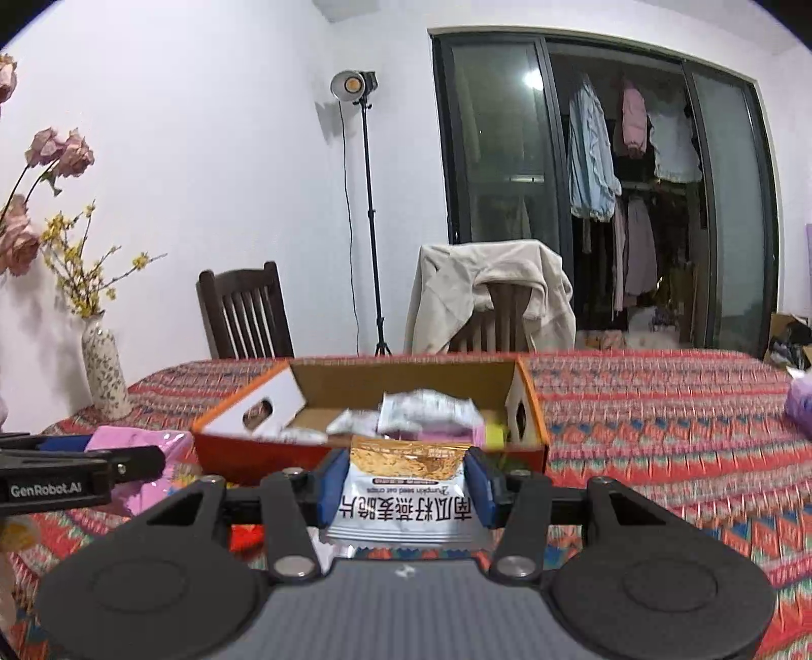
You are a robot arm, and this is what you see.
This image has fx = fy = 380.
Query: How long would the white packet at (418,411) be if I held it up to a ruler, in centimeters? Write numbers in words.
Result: eight centimetres
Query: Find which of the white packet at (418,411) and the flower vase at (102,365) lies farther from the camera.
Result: the flower vase
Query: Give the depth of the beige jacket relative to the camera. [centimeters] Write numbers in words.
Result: one hundred twenty-five centimetres
